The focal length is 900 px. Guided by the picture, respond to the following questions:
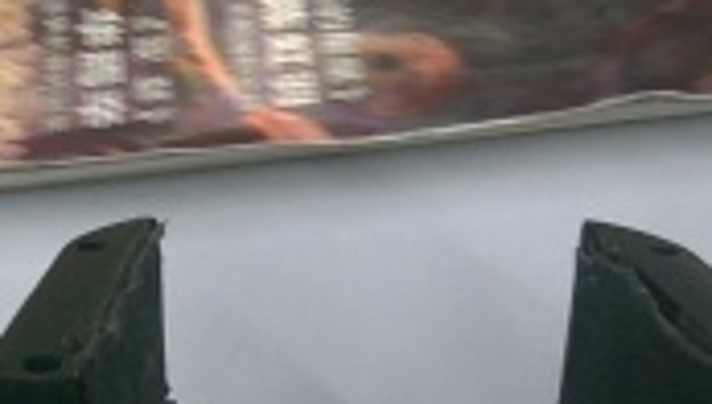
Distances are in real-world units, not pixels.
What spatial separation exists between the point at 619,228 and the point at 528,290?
0.167 feet

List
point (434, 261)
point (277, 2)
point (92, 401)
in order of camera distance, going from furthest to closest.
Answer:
point (277, 2) → point (434, 261) → point (92, 401)

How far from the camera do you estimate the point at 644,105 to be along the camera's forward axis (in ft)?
0.529

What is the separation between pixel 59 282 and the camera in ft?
0.273

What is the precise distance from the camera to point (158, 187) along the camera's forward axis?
157 mm

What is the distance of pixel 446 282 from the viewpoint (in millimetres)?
146

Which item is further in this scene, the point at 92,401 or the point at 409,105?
the point at 409,105

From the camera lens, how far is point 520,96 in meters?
0.162

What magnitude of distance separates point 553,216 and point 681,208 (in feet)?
0.072

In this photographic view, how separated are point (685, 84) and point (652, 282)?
0.088 metres

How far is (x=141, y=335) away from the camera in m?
0.088

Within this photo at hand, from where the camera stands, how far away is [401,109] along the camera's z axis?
0.160 m

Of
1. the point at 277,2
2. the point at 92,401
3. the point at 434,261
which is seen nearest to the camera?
the point at 92,401

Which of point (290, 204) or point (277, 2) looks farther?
point (277, 2)

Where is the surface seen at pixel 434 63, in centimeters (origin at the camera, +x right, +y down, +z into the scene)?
(1.4, -2.5, 16.8)

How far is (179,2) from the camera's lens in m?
0.177

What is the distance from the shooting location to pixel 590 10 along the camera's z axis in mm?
176

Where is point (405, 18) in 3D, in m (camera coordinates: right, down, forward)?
(0.009, -0.035, 0.175)

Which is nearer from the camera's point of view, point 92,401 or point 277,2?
point 92,401

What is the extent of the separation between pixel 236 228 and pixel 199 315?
1.8 centimetres

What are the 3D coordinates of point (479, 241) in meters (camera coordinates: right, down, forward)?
(0.020, 0.007, 0.150)
